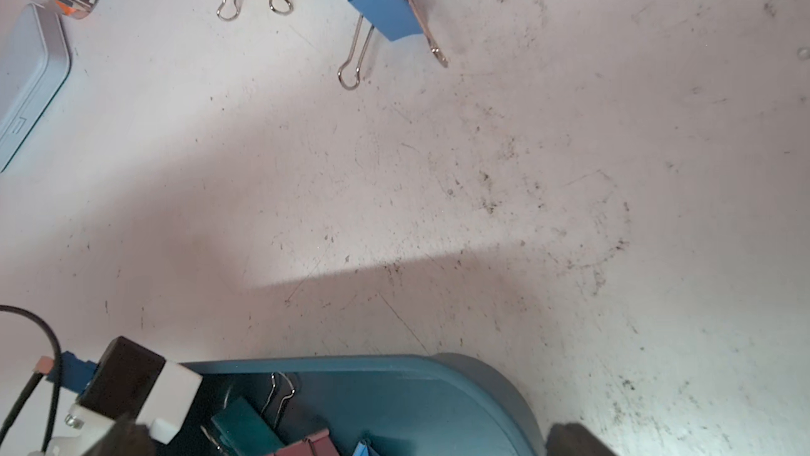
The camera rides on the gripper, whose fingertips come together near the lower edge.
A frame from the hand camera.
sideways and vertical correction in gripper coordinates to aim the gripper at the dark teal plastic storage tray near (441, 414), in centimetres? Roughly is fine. right: 4 cm / down: 11 cm
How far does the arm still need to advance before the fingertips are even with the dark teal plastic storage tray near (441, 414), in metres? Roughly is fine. 0.09 m
